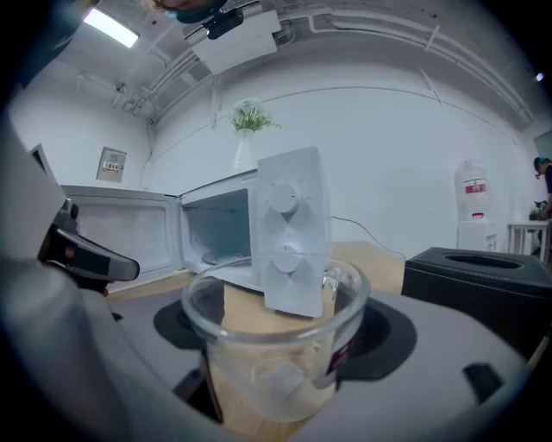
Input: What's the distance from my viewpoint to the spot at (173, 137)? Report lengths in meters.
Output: The depth of the spot at (173, 137) is 1.541 meters.
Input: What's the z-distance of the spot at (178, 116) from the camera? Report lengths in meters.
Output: The distance between the lens and the spot at (178, 116) is 1.564 meters.
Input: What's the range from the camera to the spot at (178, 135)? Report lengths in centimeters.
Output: The camera is separated from the spot at (178, 135) by 149.8 centimeters.
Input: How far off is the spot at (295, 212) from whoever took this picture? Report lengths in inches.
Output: The spot at (295, 212) is at a depth of 6.6 inches.
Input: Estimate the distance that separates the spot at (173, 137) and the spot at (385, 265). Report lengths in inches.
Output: The Euclidean distance from the spot at (173, 137) to the spot at (385, 265) measures 109.2 inches.
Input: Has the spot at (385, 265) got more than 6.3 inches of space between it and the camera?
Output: Yes.
